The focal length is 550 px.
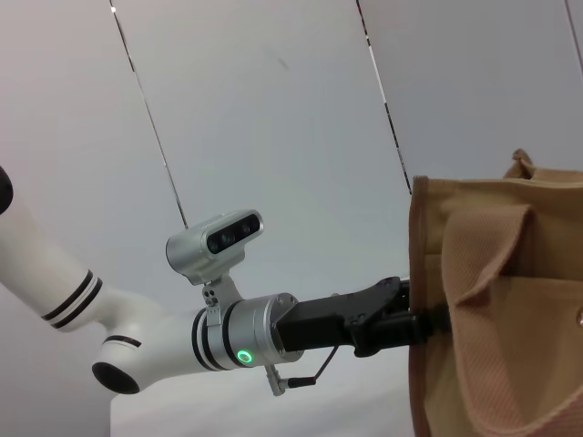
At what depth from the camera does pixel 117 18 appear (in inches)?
33.23

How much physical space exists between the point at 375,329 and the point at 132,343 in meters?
0.249

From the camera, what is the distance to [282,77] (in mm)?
918

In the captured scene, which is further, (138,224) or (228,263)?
(138,224)

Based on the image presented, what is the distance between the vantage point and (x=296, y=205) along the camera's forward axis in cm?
93.3

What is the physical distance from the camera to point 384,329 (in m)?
0.426

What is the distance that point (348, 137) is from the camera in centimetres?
95.6

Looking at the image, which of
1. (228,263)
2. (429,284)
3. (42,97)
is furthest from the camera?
(42,97)

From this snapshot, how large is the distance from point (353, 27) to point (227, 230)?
579 mm

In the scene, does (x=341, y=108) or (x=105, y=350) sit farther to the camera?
(x=341, y=108)

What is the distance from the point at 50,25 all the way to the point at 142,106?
0.559ft

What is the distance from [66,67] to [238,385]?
0.525 metres

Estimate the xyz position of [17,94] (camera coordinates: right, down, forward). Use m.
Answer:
(-0.403, -0.182, 0.804)

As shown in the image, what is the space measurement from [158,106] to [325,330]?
1.775ft

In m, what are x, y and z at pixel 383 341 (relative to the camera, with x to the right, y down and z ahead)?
(0.067, 0.095, 0.432)

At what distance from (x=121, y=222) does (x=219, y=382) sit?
0.940ft

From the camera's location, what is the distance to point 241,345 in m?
0.487

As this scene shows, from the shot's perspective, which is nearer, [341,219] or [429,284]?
[429,284]

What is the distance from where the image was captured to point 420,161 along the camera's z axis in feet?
3.149

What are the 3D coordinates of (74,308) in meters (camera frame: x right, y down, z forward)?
(-0.209, 0.083, 0.522)

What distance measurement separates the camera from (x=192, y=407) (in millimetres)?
715

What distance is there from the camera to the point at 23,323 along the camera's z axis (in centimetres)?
79.7

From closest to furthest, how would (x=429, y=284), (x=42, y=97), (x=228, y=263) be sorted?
(x=429, y=284)
(x=228, y=263)
(x=42, y=97)
